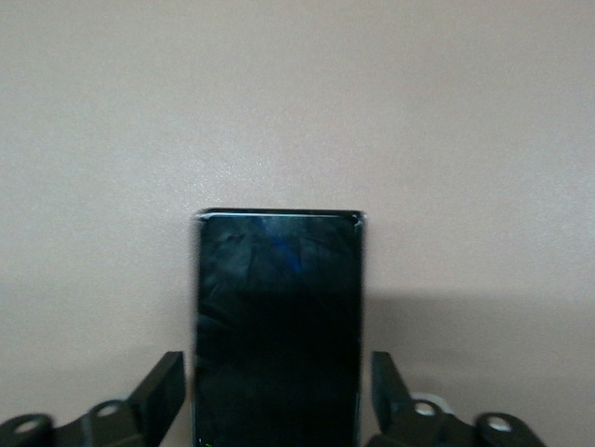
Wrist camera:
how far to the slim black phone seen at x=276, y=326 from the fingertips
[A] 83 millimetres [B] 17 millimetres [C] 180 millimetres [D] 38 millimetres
[D]
